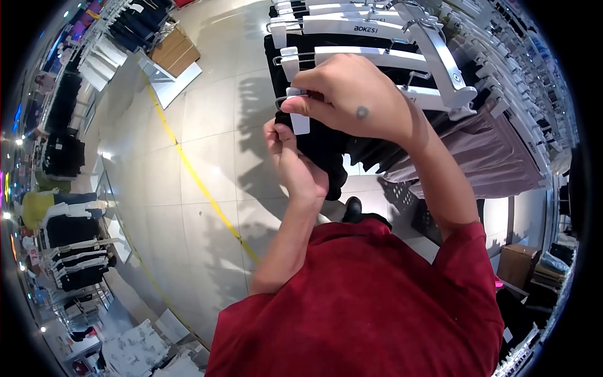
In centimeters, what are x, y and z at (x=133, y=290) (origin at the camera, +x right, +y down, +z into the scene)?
(-206.1, 127.5, 162.5)

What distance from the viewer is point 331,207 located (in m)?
1.416

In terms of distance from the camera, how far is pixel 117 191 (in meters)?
1.930

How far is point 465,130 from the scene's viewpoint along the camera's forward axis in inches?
12.65

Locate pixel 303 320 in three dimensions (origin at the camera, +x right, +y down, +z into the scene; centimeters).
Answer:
(1.7, 17.3, 21.8)

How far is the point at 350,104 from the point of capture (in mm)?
145

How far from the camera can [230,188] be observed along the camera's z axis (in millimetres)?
1570

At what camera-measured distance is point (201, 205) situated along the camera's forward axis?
1.622 m

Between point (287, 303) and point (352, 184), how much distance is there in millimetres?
1274

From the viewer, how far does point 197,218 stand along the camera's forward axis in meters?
1.614

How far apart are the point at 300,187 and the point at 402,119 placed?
0.484ft

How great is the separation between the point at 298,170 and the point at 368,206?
1316 mm

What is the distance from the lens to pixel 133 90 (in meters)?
1.780

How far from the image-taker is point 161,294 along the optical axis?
1.654 m

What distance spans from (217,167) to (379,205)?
1388 mm

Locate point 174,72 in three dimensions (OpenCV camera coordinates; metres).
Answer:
(-1.285, -1.335, 1.534)
